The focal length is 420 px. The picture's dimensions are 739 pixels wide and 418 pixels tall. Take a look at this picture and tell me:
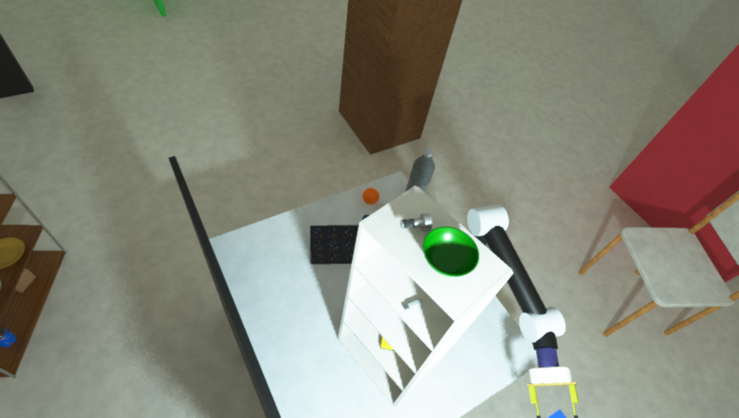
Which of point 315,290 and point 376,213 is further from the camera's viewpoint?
point 315,290

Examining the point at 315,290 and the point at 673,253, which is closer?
the point at 315,290

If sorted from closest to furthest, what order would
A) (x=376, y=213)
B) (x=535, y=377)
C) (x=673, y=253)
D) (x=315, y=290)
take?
1. (x=376, y=213)
2. (x=535, y=377)
3. (x=315, y=290)
4. (x=673, y=253)

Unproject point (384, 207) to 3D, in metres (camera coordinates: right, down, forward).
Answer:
(0.034, -0.003, 0.935)

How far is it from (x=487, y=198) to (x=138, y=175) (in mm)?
2218

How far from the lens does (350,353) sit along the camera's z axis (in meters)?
1.44

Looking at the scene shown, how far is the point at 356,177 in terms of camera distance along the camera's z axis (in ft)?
9.19

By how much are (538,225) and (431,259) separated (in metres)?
2.12

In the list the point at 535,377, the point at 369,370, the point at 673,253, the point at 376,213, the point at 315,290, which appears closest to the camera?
the point at 376,213

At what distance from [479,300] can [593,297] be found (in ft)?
6.58

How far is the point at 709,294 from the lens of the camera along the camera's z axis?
2028 millimetres

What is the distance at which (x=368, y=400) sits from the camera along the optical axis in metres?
1.37

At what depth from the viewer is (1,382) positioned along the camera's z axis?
1843 millimetres

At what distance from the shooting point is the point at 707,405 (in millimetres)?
2176

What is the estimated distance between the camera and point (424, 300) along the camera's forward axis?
3.308 ft

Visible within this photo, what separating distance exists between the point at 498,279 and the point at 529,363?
82.6 cm

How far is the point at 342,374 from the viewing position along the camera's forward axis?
1.41 m

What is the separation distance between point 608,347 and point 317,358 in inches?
68.15

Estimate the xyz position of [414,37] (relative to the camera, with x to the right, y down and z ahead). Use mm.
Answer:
(244, -937, 2307)

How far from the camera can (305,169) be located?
278.7cm

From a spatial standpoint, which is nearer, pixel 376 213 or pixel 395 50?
pixel 376 213

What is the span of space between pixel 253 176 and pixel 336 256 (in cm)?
127.8

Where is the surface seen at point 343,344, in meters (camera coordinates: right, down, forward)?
(-0.088, 0.466, 1.458)
